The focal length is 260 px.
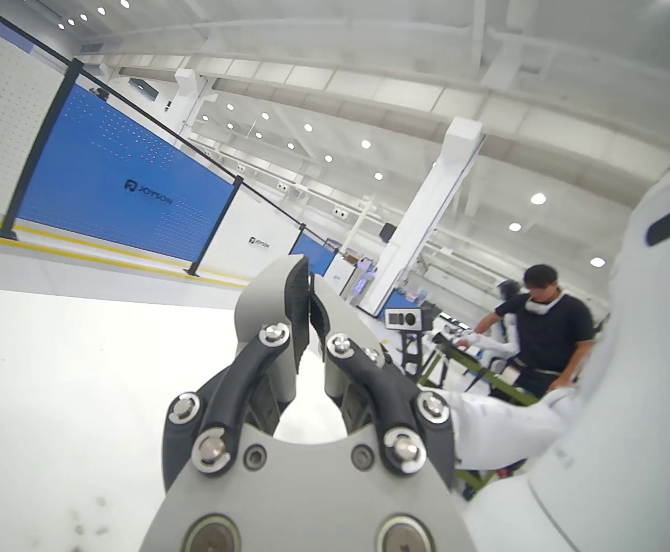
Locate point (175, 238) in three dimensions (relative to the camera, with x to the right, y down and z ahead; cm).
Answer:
(-152.4, -36.1, 229.3)

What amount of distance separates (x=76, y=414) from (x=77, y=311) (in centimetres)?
22.9

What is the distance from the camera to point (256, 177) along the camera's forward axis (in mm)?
6804

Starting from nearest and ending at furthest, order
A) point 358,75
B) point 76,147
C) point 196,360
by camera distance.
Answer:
1. point 196,360
2. point 76,147
3. point 358,75

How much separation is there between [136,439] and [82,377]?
0.386 ft

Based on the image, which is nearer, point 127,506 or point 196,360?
point 127,506

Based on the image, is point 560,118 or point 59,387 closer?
point 59,387

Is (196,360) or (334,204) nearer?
(196,360)

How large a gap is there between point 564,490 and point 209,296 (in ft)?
8.324

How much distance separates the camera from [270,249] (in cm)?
352.6

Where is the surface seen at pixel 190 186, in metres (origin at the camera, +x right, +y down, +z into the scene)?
(-1.301, -0.809, 2.176)

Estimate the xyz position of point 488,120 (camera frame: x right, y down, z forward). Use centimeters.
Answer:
(199.8, -202.1, 332.0)

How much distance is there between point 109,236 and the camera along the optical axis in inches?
71.88

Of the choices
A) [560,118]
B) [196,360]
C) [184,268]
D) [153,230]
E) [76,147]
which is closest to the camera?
[196,360]

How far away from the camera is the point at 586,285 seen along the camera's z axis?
500.6cm

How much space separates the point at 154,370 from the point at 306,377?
1.198 feet

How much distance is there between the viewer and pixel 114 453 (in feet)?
0.773

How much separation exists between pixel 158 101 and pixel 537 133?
8.340 m

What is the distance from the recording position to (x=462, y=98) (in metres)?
3.520

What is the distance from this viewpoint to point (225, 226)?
2709 millimetres

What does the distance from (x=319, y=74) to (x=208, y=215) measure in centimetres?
376.9

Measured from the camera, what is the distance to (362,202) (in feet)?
21.065

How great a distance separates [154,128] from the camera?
1737mm
